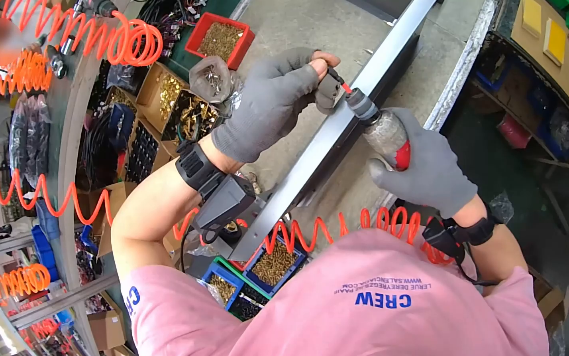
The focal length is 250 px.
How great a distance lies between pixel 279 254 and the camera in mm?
617

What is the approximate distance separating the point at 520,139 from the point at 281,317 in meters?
1.380

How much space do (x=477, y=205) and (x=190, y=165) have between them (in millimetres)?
314

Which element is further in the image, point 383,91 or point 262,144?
point 383,91

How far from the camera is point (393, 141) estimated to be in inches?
8.96

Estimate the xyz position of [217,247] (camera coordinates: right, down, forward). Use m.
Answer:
(-0.098, 0.099, 0.332)

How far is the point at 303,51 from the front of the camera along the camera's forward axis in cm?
21.5

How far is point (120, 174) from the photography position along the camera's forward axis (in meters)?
0.750

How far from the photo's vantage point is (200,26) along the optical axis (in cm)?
60.6

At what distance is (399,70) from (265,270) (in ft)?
1.990

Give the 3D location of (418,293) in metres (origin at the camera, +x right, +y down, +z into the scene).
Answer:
(0.141, 0.131, 0.218)

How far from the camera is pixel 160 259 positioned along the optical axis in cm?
25.1

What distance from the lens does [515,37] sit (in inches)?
13.06

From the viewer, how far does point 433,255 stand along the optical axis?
1.045ft

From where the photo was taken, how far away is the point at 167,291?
0.203 metres

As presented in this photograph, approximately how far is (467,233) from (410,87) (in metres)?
0.386

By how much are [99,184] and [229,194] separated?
81.7cm

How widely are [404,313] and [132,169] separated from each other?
0.868 m

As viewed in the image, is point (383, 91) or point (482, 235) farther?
point (383, 91)

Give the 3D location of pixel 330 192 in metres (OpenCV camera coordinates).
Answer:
(0.111, 0.036, 0.590)

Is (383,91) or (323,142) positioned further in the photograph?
(383,91)
